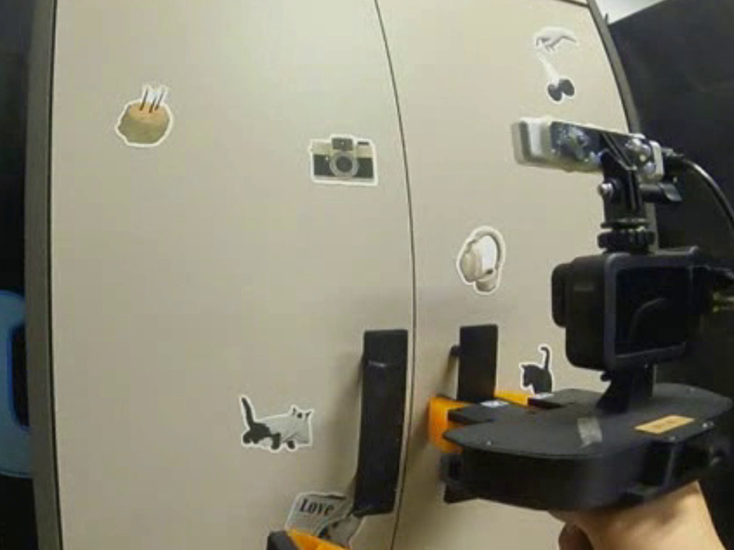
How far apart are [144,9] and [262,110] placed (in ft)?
0.414

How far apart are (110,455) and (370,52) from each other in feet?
1.273

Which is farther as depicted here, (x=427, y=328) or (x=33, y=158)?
(x=427, y=328)

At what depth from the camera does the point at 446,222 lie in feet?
1.374

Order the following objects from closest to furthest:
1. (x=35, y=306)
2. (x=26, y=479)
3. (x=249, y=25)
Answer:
1. (x=35, y=306)
2. (x=249, y=25)
3. (x=26, y=479)

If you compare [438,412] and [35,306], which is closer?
[35,306]

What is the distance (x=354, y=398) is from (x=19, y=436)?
55.3 cm

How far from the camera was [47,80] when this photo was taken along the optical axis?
12.44 inches

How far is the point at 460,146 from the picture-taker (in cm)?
42.9

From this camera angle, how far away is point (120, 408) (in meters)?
0.329

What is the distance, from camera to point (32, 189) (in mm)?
308

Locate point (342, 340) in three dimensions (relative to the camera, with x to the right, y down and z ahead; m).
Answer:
(-0.016, 0.051, 0.386)

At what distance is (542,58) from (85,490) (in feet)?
1.830

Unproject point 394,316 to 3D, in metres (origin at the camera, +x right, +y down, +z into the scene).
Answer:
(0.021, 0.033, 0.400)

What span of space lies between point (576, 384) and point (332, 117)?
0.321 meters

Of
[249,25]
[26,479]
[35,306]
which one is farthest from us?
[26,479]

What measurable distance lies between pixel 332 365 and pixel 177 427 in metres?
0.116

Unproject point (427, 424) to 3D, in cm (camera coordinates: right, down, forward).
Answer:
(5.2, 12.3, 40.7)

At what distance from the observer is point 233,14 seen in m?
0.371

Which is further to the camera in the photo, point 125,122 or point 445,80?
point 445,80

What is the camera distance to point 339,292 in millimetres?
386

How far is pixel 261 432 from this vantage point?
0.364 metres

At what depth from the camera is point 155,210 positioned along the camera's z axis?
0.342m
